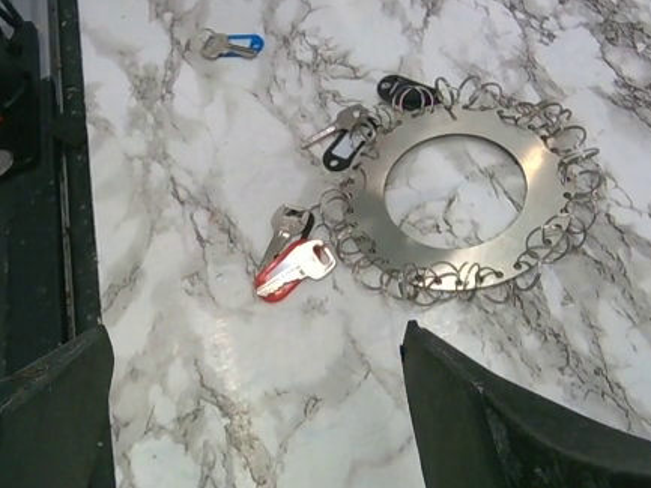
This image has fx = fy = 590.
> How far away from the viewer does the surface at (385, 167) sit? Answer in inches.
Roughly 15.8 inches.
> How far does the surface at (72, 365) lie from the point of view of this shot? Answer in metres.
Around 0.115 metres.
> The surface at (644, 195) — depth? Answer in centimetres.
35.3 centimetres.
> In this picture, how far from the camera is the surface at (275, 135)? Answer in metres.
It's about 0.437 metres away.
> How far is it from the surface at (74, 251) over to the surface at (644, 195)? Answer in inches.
It's about 14.9 inches.
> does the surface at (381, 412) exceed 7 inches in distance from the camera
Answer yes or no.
yes
